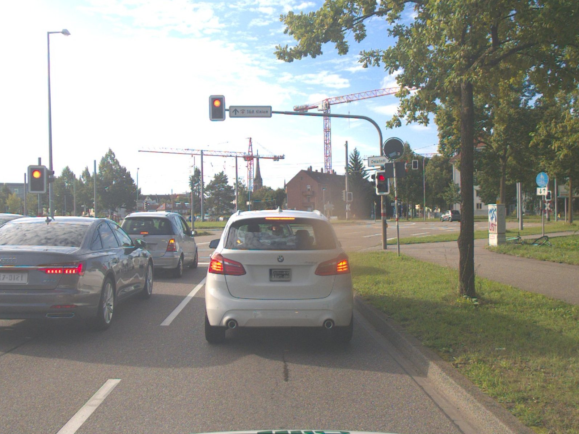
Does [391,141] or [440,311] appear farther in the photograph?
[391,141]

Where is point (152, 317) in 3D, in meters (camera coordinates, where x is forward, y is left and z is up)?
(8.75, 2.06, -1.44)

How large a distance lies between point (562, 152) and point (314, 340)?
882 centimetres

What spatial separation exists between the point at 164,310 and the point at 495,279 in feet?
21.3

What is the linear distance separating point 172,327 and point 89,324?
1.10 meters

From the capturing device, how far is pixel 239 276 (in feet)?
21.3

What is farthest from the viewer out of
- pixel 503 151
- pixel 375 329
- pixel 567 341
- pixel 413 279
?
pixel 503 151

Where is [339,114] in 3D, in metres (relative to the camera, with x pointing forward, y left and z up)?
(24.51, -2.09, 4.08)

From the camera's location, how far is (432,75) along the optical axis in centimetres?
1014

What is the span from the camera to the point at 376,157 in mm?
24590

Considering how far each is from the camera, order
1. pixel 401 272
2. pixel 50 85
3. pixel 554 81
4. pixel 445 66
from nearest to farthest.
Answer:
pixel 445 66
pixel 554 81
pixel 401 272
pixel 50 85

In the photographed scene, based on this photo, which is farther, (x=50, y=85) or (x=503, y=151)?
(x=503, y=151)

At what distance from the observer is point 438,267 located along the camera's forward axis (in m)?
14.2

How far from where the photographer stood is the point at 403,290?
1013 centimetres

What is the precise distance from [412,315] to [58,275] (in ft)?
14.8

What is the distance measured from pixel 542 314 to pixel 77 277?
6.01 metres

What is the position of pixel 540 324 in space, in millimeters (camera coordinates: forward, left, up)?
(7177, -3037, -1244)

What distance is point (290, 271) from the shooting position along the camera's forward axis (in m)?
6.50

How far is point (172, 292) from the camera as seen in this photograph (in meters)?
11.6

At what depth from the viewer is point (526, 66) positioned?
10054 mm

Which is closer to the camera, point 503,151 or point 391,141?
point 391,141

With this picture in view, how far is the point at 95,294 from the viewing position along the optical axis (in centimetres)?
717

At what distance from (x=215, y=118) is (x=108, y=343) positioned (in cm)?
1765
